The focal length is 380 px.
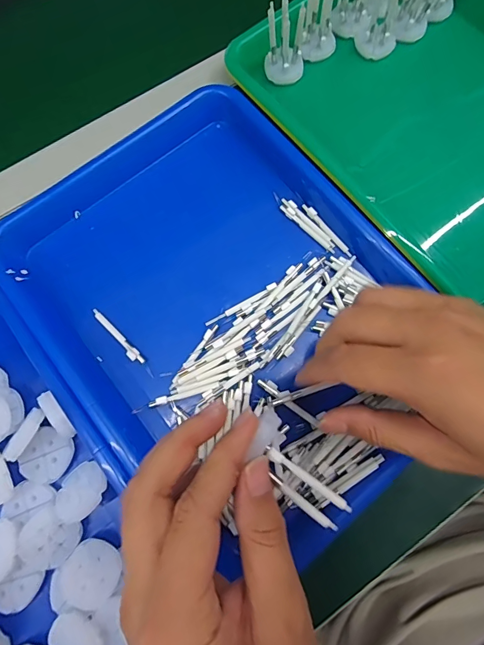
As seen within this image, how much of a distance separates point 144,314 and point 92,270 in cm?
5.9

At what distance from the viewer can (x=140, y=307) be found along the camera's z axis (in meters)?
0.32

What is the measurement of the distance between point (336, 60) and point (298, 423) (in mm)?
339

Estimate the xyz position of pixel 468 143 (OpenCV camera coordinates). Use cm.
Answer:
(27.1, -21.5, 42.5)

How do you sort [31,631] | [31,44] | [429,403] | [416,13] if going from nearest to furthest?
1. [429,403]
2. [31,631]
3. [416,13]
4. [31,44]

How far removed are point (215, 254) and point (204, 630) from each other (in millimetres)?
244

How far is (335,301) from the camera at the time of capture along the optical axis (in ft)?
0.98

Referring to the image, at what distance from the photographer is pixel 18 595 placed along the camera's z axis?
0.28 metres

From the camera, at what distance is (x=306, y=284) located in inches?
11.94

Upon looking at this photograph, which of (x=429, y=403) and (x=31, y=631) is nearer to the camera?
(x=429, y=403)

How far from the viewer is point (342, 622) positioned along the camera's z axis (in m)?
0.36

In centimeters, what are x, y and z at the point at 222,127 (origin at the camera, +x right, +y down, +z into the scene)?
(-1.8, -18.0, 33.7)

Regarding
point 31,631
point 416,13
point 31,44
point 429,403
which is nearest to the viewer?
point 429,403

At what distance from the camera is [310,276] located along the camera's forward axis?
305mm

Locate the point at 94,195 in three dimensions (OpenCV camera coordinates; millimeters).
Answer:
(-128, -112, 332)

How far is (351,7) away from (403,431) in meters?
0.37

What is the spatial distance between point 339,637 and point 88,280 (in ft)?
1.21

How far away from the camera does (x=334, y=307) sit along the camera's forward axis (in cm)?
30.0

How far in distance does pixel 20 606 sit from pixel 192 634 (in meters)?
0.18

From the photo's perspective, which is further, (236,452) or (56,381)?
(56,381)

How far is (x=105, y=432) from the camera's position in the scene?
0.905 ft

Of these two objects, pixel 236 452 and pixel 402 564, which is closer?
pixel 236 452

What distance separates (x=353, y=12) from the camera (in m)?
0.33
